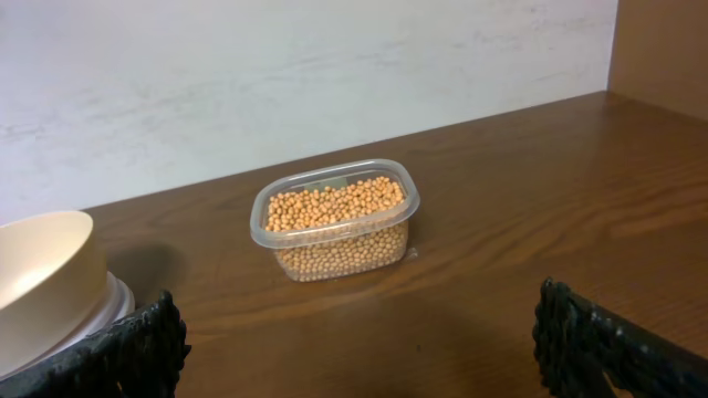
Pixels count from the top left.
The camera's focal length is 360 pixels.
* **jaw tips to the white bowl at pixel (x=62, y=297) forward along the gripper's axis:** 0.141 metres
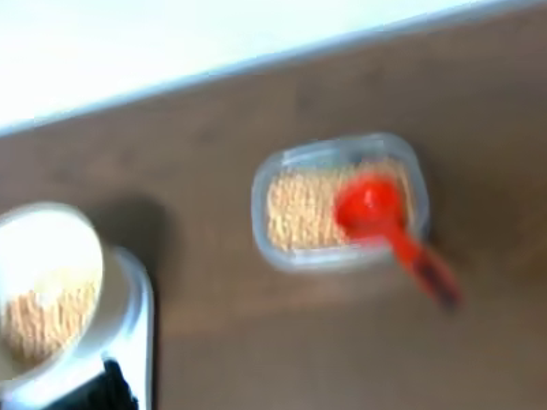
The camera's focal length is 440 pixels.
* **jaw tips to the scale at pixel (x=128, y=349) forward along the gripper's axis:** 0.271 metres
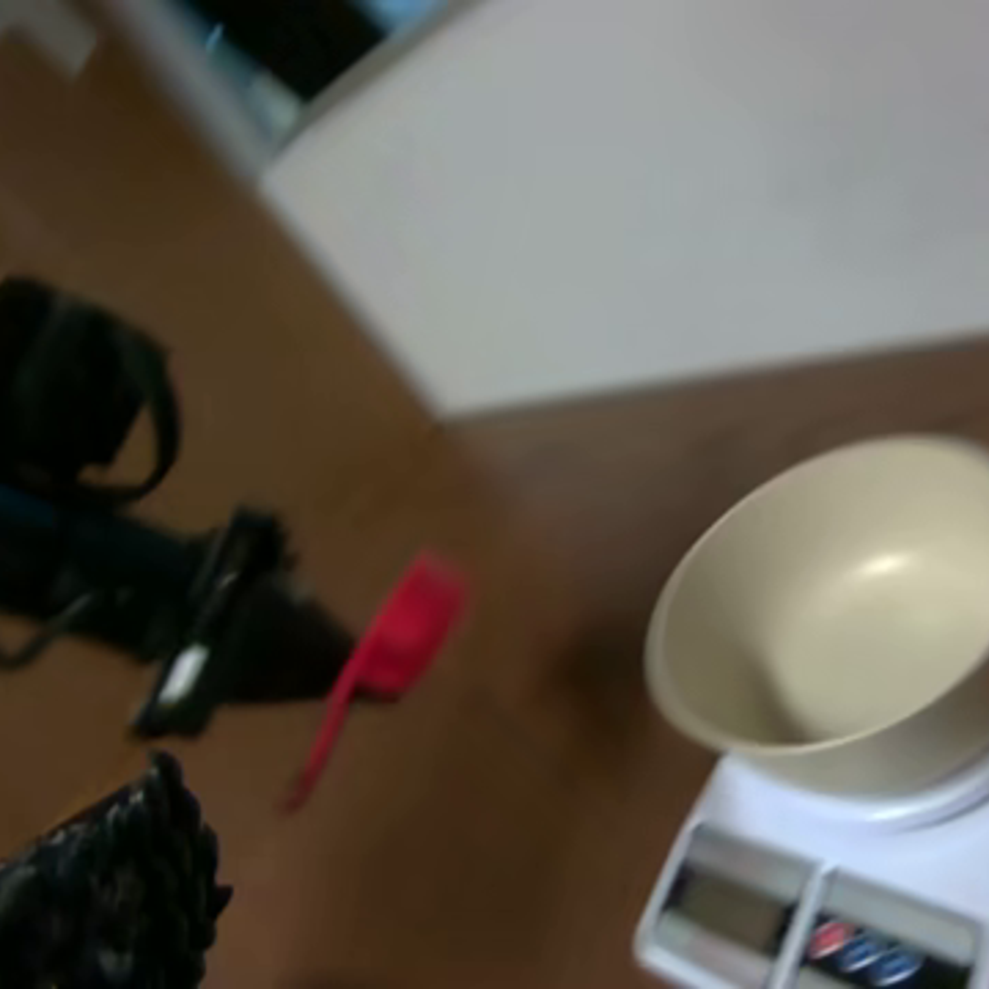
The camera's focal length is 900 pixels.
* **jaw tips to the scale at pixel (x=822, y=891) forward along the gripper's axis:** 0.186 metres
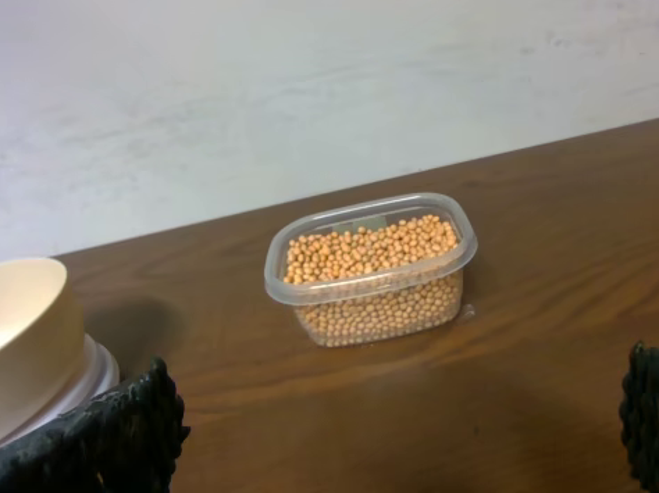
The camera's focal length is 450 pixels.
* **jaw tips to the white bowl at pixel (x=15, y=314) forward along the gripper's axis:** 0.225 metres
